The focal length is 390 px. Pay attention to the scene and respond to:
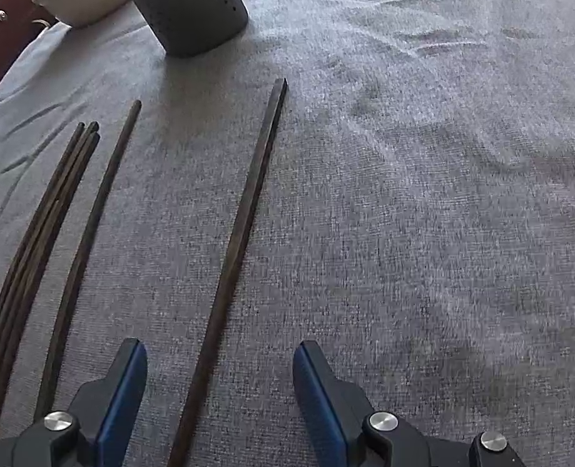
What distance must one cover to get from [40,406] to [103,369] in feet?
0.137

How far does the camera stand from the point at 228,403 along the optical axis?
0.416 feet

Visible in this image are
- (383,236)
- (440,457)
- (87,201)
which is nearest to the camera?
(440,457)

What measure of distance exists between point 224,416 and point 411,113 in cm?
15.6

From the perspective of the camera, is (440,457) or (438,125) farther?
(438,125)

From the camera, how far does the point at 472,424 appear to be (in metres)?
0.102

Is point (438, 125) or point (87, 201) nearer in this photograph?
point (438, 125)

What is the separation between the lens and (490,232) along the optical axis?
0.439ft

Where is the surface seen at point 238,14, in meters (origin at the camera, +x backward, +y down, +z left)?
(-0.256, -0.166, 0.030)

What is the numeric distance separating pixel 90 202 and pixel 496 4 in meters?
0.306

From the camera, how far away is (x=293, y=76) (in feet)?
0.702

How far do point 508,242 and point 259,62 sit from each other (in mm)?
182

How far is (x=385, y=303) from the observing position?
0.132 meters

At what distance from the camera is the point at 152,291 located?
0.530 feet

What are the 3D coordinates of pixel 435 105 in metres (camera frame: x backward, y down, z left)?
(-0.172, -0.061, -0.074)

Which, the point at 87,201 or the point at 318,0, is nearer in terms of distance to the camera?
the point at 87,201

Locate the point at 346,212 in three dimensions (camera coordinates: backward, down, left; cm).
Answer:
(-15.6, -0.9, -2.4)

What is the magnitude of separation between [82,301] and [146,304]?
1.64 inches

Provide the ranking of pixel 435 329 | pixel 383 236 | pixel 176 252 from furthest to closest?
pixel 176 252
pixel 383 236
pixel 435 329

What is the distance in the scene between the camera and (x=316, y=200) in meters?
0.163

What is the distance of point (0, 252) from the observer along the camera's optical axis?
21.5 centimetres

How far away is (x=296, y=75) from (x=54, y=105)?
251 millimetres

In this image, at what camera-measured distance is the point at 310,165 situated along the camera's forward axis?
0.174m
